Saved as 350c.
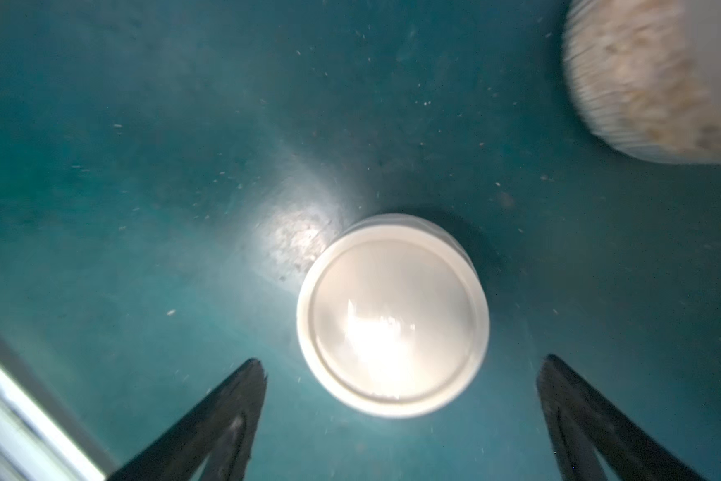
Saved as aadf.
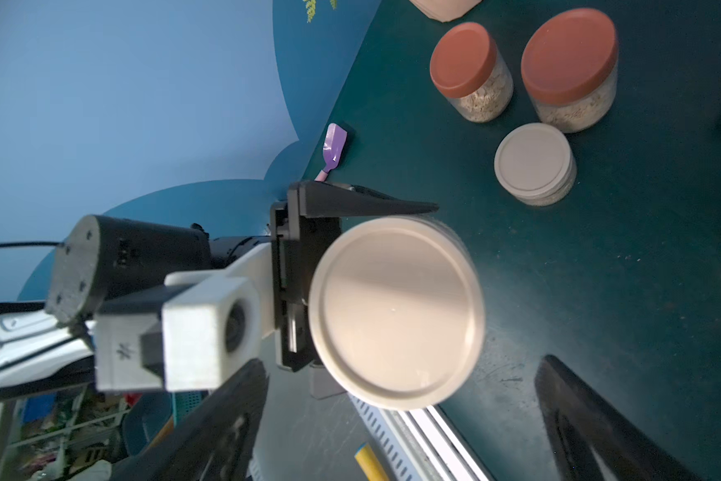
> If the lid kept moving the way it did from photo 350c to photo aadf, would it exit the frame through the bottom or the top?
The top.
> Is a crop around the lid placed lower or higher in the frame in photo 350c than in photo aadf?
Lower.
